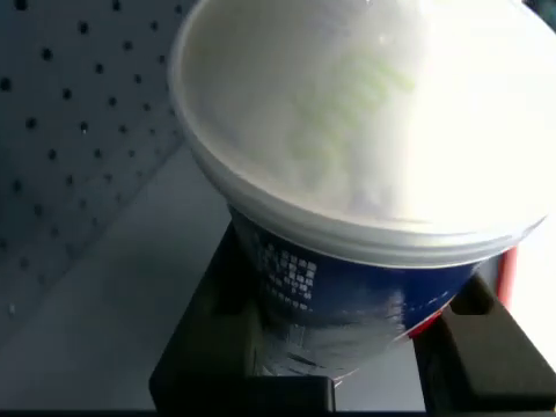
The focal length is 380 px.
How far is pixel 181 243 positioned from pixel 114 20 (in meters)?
0.16

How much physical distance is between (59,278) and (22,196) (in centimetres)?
7.9

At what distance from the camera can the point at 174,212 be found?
31.8cm

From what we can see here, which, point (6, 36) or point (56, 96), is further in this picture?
point (56, 96)

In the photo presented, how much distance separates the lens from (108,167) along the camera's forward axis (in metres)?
0.28

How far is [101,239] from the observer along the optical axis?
0.30 meters

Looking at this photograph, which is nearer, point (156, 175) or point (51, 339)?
point (51, 339)

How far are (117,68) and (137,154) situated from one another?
0.247 feet

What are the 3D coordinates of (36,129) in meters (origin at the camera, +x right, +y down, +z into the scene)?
(-0.130, -0.043, 0.215)

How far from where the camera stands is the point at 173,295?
278mm

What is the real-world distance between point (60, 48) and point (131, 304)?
0.544ft

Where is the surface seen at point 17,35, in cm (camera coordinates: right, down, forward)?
(-12.0, -8.0, 18.4)

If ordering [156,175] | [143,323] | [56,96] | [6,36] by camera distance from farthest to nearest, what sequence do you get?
1. [156,175]
2. [143,323]
3. [56,96]
4. [6,36]

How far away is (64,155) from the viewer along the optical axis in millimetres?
241

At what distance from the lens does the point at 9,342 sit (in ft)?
0.84

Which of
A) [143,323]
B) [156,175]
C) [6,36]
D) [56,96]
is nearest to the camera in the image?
[6,36]

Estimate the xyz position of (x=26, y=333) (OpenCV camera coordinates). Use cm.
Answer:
(-16.6, 8.2, 26.0)

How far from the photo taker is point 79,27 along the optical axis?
210 mm

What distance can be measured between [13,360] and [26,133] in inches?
5.76

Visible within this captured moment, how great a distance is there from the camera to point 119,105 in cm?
26.5

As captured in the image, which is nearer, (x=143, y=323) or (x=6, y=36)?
(x=6, y=36)

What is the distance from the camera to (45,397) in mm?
240
